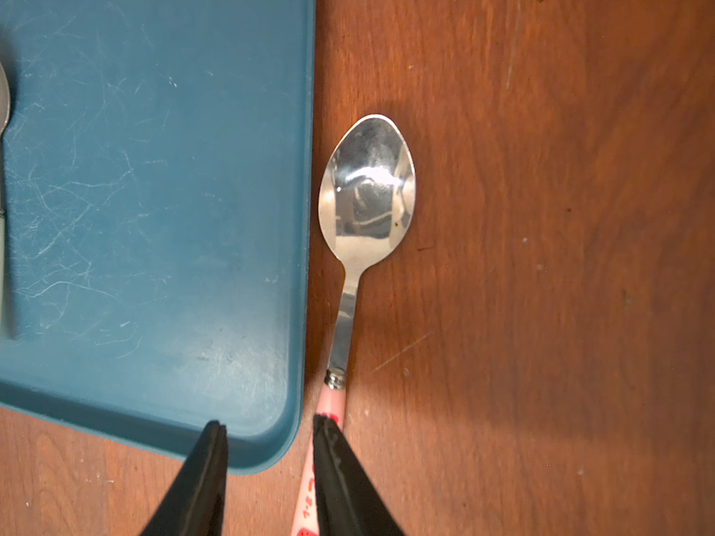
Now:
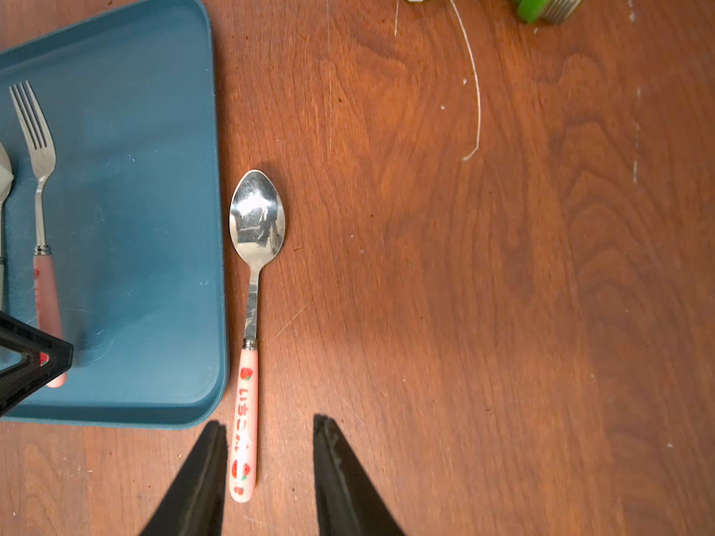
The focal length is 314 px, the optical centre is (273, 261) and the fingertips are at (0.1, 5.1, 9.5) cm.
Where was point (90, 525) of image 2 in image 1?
out of view
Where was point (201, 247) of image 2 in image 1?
[272, 227]
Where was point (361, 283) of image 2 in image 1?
[529, 316]
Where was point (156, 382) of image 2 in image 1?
[194, 398]
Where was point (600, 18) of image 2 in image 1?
out of view
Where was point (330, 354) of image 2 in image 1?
[459, 411]
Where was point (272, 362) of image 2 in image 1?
[364, 405]
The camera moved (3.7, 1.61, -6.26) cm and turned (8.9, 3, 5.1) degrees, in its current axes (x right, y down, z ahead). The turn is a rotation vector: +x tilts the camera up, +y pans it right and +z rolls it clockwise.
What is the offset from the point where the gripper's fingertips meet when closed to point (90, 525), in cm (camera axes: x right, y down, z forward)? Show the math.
Match in image 1: out of view, so can't triangulate
Depth by eye ≈ 21.3 cm
Right of the camera ≈ -12.4 cm
Down from the camera ≈ 16.8 cm
Offset = (right, down, depth) - fingertips = (-12.4, 16.8, 21.3) - (0.1, 5.1, 9.5) = (-12.5, 11.7, 11.8) cm
Between the fingers? no
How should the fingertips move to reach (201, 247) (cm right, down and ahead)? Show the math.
Match in image 1: (272, 227)
Lens distortion: small
With the camera's turn undone = (272, 227) rotated by (-8.9, -3, -5.1) degrees = (255, 277)
Disparity in x = 255 - 201 = 54 px
Pixels from centre = 255 - 273 = -18 px
Depth = (focal length × move right - pixels from centre × move ahead) / disparity = (314 × 3.7 - (-18) × (-6.26)) / 54 = (1161.8 - 112.68) / 54 = 1049.12 / 54 = 19.4 cm
Right of the camera = (x - centre x) × depth / focal length = (201 - 273) × 19.4 / 314 = -4.4 cm
Down from the camera = (y - centre y) × depth / focal length = (247 - 261) × 19.4 / 314 = -0.9 cm
Offset = (right, down, depth) - fingertips = (-4.4, -0.9, 19.4) - (0.1, 5.1, 9.5) = (-4.5, -6.0, 9.9) cm
Between the fingers? no
